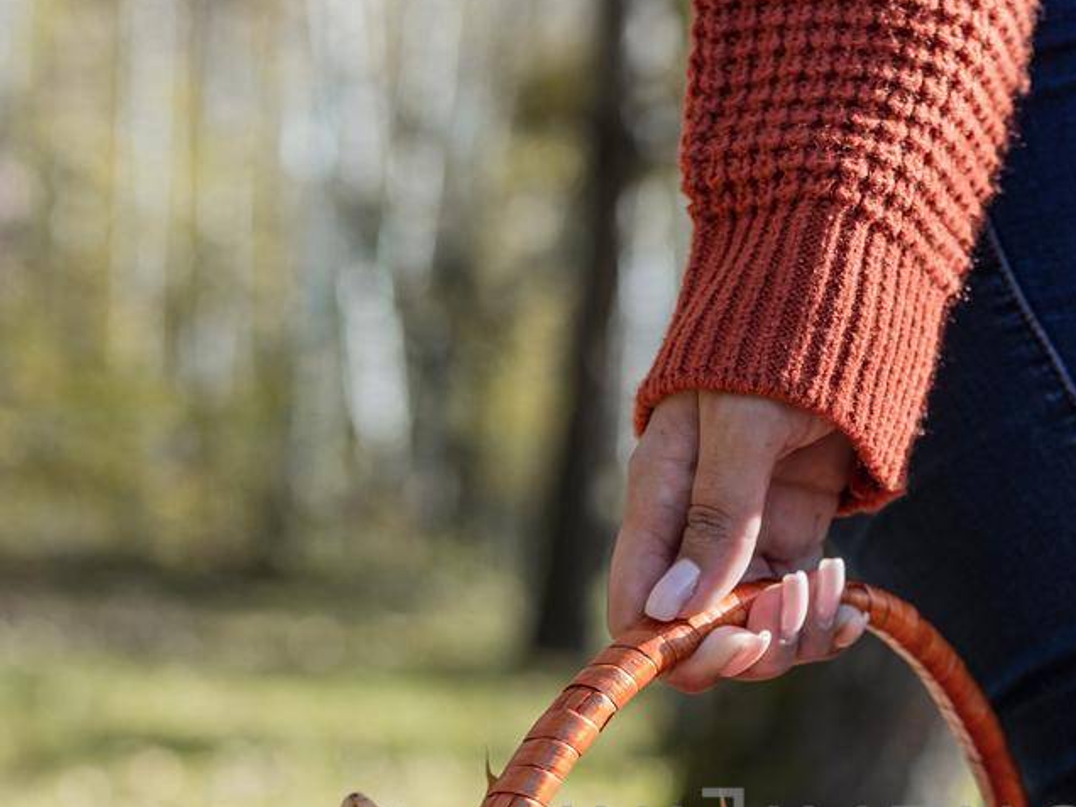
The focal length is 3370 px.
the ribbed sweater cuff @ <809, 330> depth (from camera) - 106.4 cm
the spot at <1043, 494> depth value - 115.8 cm
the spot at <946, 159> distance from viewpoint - 108.9 cm
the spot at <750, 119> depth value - 109.3 cm
